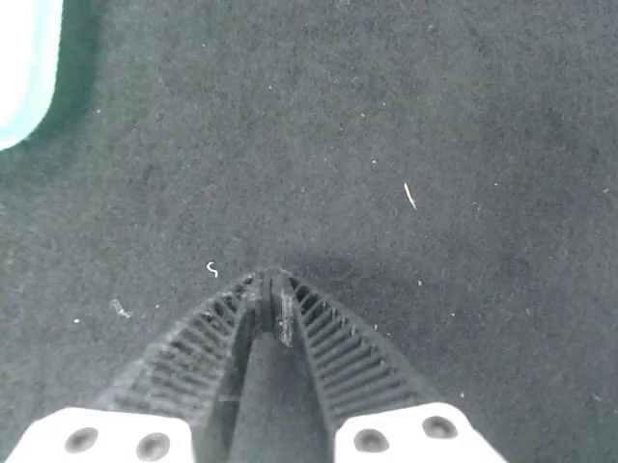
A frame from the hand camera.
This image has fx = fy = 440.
Input: Quick one: depth of the surface at column 40, row 373 (centimeters)?
Output: Roughly 13.4 centimeters.
Input: Quick one: depth of the surface at column 172, row 390 (centimeters)?
Output: Roughly 8.4 centimeters.
Input: Quick one: depth of the surface at column 446, row 262 (centimeters)?
Output: Roughly 14.9 centimeters.
Input: Quick one: depth of the surface at column 89, row 322 (centimeters)?
Output: Roughly 13.6 centimeters.
